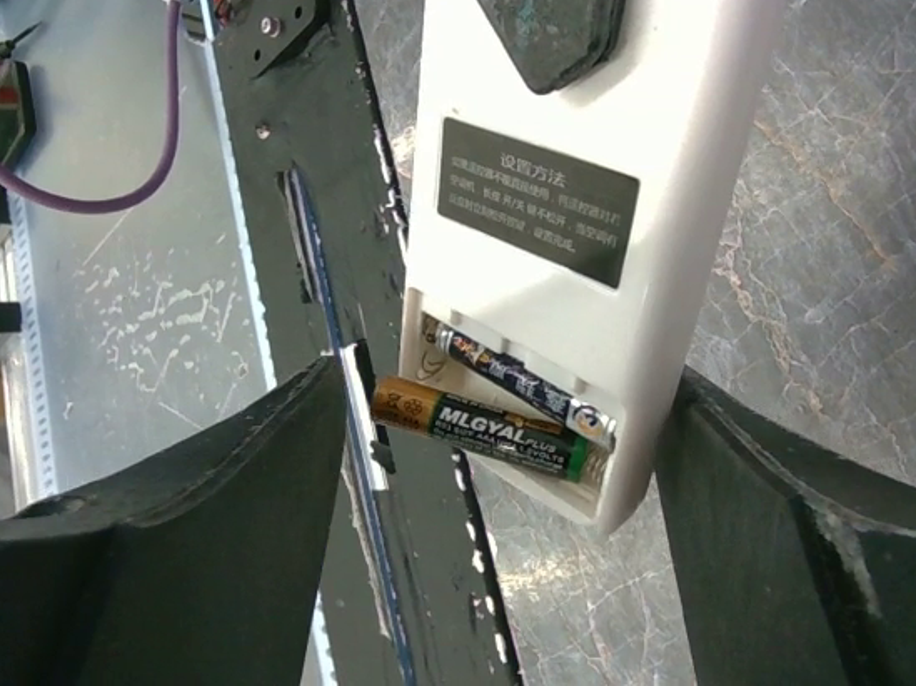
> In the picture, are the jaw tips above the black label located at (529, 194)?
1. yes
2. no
2
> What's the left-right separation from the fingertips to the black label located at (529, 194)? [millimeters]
6 millimetres to the right
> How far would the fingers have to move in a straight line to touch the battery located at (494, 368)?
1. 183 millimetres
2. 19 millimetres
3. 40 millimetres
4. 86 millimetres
2
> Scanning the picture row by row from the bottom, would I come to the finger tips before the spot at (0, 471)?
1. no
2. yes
1
